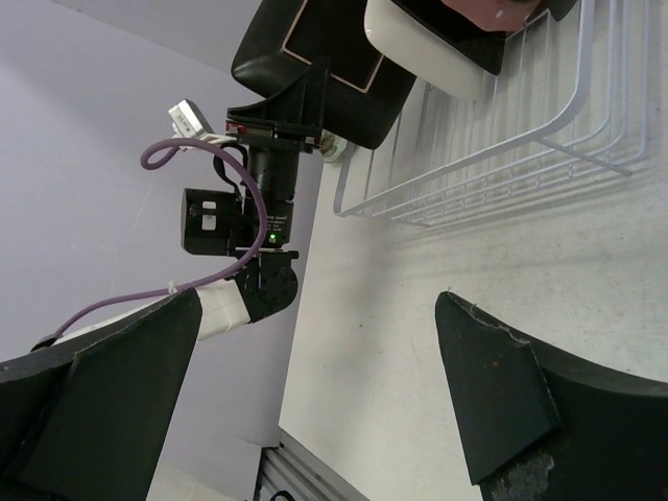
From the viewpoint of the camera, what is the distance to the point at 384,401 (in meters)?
0.512

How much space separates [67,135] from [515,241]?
29.26 inches

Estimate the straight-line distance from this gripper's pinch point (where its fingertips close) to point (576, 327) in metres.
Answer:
0.260

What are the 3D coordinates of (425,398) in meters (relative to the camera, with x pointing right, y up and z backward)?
(0.100, -0.156, -0.449)

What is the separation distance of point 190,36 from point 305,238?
452mm

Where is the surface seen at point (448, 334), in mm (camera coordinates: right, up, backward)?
(38, -26, -137)

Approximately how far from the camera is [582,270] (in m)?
0.322

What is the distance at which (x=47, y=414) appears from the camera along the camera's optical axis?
0.070 meters

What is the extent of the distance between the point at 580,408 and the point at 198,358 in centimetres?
78.3

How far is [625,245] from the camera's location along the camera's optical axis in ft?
0.974

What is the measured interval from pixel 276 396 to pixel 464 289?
1.764 ft

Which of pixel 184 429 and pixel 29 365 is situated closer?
pixel 29 365

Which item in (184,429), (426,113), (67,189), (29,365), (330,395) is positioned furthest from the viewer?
(184,429)

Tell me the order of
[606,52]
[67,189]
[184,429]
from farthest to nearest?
[184,429] → [67,189] → [606,52]

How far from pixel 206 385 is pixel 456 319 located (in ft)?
2.416

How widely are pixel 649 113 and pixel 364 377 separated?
1.393 ft

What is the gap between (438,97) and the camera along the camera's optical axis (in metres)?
0.552

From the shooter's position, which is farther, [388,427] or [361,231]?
[361,231]

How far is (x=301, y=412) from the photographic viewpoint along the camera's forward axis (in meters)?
0.716

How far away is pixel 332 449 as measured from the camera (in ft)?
1.954

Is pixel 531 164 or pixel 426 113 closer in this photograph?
pixel 531 164

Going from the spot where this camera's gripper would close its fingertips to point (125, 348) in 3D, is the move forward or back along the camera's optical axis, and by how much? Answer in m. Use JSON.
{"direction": "back", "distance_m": 0.053}

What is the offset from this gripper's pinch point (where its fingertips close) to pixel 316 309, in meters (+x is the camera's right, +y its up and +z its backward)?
(-0.026, -0.081, -0.606)

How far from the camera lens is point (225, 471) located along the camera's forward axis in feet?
2.533

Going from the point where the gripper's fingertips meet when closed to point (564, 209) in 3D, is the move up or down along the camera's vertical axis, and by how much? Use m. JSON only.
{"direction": "up", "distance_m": 0.057}

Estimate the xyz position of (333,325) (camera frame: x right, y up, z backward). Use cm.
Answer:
(-0.1, -11.4, -68.1)

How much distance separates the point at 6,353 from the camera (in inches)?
25.03
